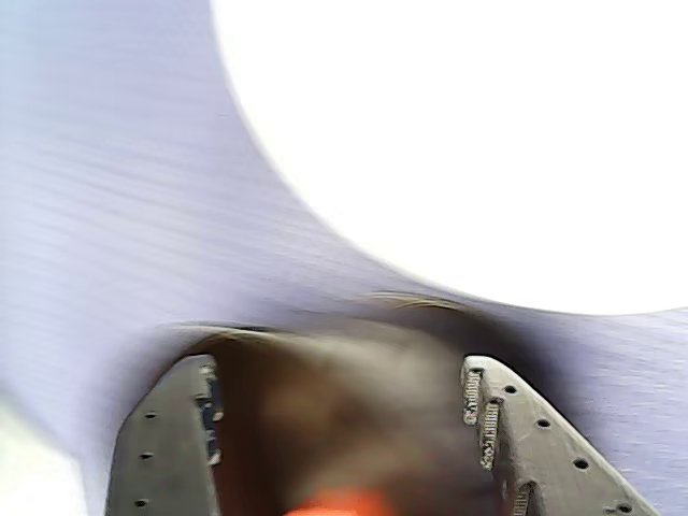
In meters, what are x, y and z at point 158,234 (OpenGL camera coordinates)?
(-0.085, 0.007, -0.205)

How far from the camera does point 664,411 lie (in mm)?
183

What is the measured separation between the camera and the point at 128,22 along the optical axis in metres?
0.184

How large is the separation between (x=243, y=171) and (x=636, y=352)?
15.0cm

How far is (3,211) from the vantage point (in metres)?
0.208

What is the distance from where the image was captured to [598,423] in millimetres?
197

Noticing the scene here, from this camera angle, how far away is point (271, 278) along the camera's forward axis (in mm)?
207

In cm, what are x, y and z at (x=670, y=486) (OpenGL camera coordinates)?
(10.9, -8.9, -18.5)

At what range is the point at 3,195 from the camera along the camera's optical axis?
207 millimetres

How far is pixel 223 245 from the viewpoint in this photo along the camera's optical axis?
0.667 ft

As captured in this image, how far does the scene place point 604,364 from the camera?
19.0 cm

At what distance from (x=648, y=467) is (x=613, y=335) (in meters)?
0.057

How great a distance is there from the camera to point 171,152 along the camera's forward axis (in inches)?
7.80

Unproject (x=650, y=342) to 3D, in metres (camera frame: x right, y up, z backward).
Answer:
(0.090, -0.030, -0.181)
